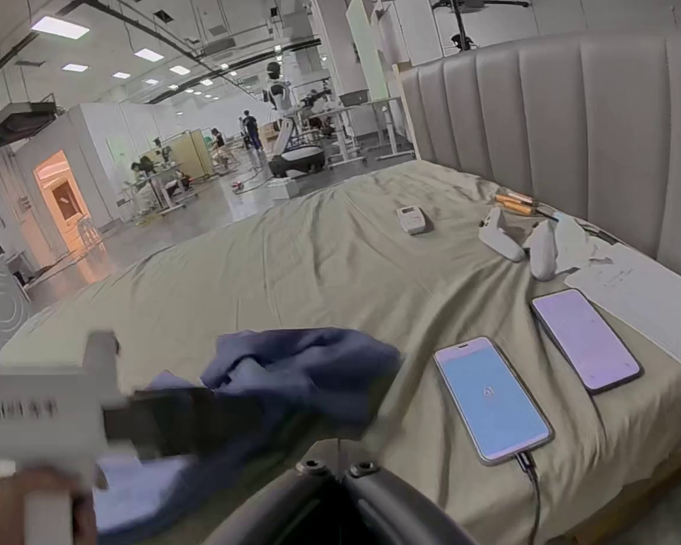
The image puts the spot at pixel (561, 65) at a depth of 425 millimetres.
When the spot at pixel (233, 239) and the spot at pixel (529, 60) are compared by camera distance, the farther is the spot at pixel (233, 239).
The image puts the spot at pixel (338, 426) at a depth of 310 millimetres.
